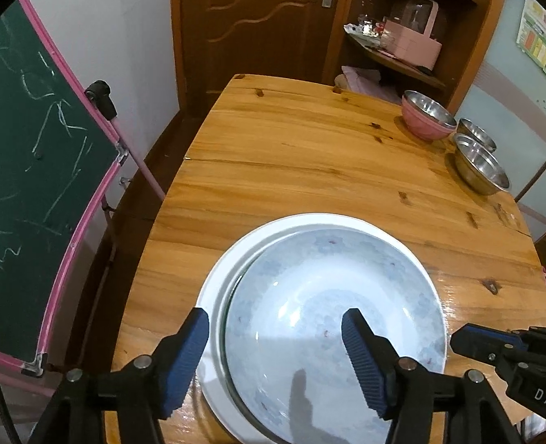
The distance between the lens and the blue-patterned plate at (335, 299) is twenty centimetres.
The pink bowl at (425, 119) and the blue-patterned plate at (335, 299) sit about thirty-eight centimetres from each other.
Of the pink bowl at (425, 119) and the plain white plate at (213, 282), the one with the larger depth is the pink bowl.
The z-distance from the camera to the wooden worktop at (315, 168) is thirty-two centimetres.
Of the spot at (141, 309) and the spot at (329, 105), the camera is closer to the spot at (141, 309).
